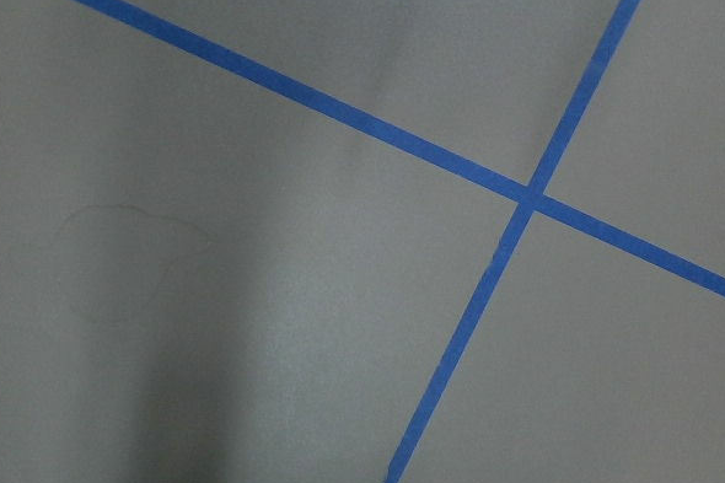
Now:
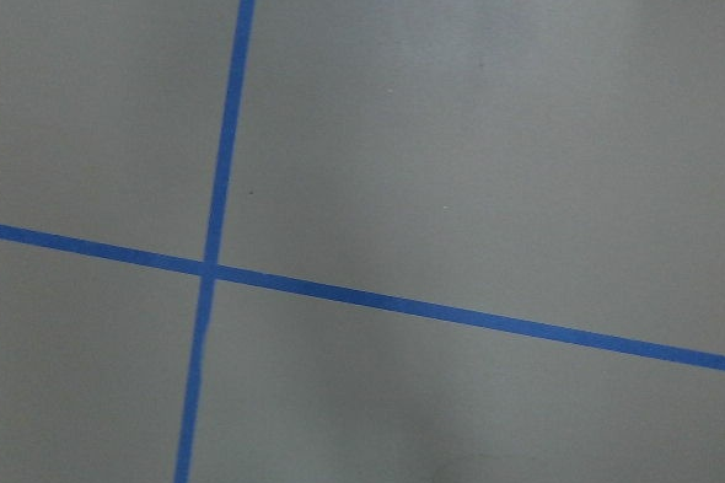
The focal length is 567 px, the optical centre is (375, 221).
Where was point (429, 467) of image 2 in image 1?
[24, 194]
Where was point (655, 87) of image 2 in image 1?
out of view
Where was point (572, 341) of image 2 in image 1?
[235, 73]
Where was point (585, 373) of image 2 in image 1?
[244, 118]
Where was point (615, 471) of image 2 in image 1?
[256, 251]
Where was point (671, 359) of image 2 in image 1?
[350, 128]
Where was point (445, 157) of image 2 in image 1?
out of view
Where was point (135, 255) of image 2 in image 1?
out of view
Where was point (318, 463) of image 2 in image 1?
out of view
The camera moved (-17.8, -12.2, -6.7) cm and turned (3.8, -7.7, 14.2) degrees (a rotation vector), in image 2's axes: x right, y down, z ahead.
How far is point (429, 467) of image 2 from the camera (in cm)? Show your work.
Same point in image 1: (24, 194)
Lens distortion: small
Without the rotation = (24, 194) rotated by (-3.8, 7.7, -14.2) degrees = (128, 304)
Shift in x = 128 - 429 = -301 px
Pixels from centre = 128 - 375 = -247 px
Depth = (focal length * move right - pixels from centre * move ahead) / shift = (567 * (-17.8) - (-247) * (-6.7)) / (-301) = (-10092.6 - 1654.9) / (-301) = -11747.5 / (-301) = 39.0 cm
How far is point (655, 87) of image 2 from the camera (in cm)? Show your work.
Same point in image 1: out of view, so can't triangulate
Depth by eye: about 35.8 cm
